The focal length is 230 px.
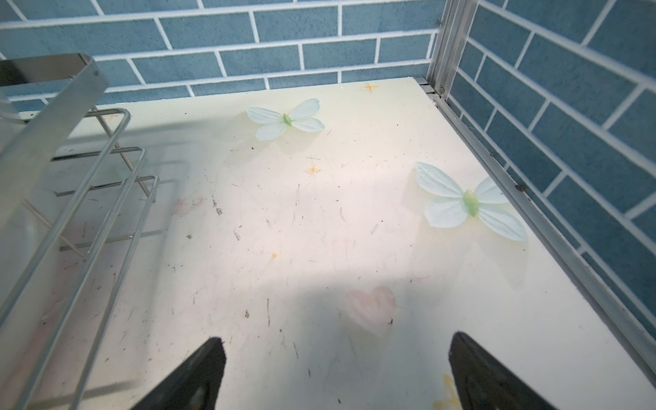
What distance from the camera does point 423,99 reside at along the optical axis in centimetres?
34.0

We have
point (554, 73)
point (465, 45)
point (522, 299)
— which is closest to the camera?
point (522, 299)

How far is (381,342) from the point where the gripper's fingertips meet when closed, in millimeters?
74

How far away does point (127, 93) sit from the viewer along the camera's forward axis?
37.2 centimetres

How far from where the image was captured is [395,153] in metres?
0.27

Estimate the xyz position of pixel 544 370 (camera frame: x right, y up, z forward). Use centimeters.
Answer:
(13.1, -9.1, 14.3)

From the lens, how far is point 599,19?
20.2 centimetres

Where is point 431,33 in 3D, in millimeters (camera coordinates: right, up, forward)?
(160, 278, 378)

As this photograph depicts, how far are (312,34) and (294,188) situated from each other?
10.21 inches

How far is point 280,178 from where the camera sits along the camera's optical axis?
248mm

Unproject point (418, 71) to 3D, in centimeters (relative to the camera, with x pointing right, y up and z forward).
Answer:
(15.4, 24.3, 41.9)

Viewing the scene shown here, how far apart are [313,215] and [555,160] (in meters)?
0.27

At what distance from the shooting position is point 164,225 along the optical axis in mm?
214

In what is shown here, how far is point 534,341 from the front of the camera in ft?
0.50

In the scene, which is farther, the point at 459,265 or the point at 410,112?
the point at 410,112

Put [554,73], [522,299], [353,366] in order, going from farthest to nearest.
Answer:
1. [554,73]
2. [522,299]
3. [353,366]

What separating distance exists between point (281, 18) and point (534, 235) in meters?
0.40

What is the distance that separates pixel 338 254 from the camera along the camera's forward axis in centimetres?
19.2

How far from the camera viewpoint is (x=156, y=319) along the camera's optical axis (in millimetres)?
165

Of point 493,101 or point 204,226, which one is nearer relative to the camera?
point 204,226

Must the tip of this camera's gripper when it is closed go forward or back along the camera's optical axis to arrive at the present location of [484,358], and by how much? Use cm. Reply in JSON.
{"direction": "back", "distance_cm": 2.0}

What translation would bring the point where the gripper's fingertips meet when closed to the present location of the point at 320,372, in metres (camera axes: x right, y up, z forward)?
(-0.007, -0.042, 0.050)

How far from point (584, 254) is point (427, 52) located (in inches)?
13.92

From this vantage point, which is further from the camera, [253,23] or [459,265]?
[253,23]

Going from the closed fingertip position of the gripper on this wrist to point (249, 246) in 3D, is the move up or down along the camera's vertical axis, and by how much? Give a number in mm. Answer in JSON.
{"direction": "up", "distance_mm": 25}

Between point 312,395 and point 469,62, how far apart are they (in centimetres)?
45.4

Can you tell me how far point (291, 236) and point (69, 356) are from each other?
0.16 m
